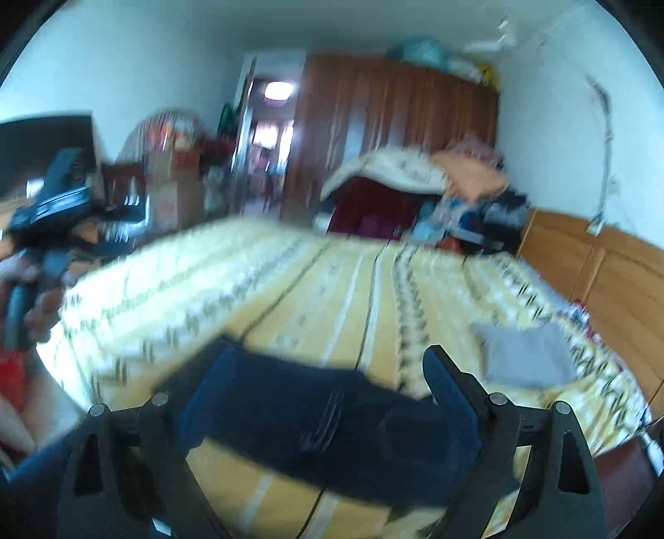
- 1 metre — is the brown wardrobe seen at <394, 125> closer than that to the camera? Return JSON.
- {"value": false}
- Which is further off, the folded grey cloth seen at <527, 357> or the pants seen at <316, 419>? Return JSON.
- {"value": "folded grey cloth"}
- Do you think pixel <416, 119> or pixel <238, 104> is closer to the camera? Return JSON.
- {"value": "pixel <416, 119>"}
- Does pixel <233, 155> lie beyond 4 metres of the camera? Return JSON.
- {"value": false}
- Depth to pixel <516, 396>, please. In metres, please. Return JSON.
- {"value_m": 0.43}
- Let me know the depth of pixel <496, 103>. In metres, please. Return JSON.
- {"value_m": 1.66}
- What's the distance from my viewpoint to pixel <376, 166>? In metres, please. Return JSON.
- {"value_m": 1.74}
